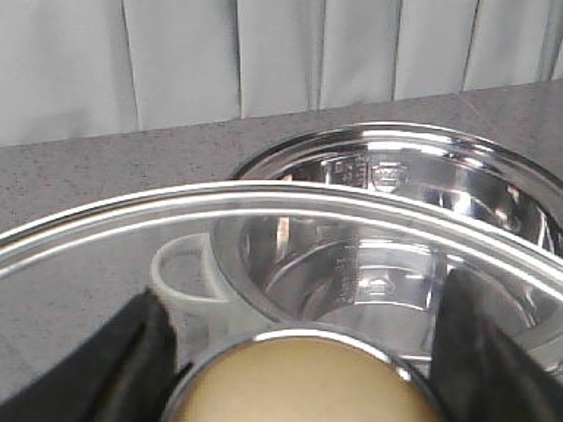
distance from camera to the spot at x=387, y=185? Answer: 536 millimetres
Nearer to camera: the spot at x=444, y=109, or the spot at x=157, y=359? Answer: The spot at x=157, y=359
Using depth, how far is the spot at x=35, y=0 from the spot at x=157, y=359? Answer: 664 millimetres
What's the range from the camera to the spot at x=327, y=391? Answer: 98 millimetres
